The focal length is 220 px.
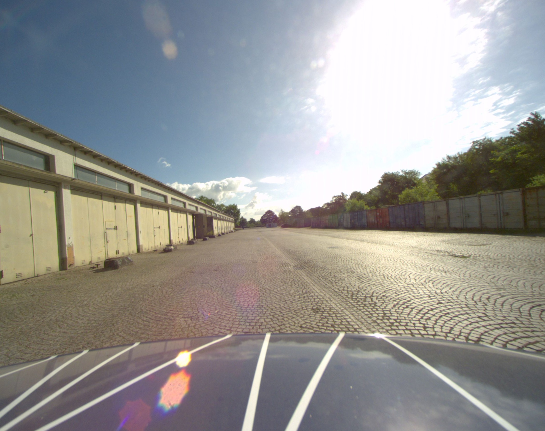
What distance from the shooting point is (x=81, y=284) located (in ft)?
23.6

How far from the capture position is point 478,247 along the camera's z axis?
413 inches

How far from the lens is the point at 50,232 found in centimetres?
857

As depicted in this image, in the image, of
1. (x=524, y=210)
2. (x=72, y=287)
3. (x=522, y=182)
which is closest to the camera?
(x=72, y=287)

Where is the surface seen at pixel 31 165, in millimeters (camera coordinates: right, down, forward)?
(-10222, -2074, 9169)

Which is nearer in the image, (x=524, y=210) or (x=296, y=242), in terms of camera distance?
(x=524, y=210)

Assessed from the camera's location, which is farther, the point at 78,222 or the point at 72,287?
the point at 78,222

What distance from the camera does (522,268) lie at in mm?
6531

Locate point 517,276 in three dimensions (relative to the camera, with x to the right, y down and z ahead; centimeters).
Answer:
(644, 160, 578)

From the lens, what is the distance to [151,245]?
666 inches

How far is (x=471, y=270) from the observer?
6528 mm

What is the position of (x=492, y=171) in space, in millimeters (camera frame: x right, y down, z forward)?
(28865, -5703, 29428)

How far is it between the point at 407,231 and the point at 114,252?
2445 centimetres

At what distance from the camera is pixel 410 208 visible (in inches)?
881

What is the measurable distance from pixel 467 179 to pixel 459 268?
4614 centimetres

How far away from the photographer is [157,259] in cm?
1251

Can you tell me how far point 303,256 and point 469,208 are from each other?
1423 cm

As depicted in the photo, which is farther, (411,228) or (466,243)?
(411,228)

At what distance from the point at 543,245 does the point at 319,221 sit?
41403mm

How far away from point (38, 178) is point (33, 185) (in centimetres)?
29

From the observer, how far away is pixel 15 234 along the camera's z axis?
286 inches

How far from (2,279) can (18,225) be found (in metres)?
1.83

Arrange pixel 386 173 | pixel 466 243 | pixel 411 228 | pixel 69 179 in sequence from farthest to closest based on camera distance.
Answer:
pixel 386 173 → pixel 411 228 → pixel 466 243 → pixel 69 179
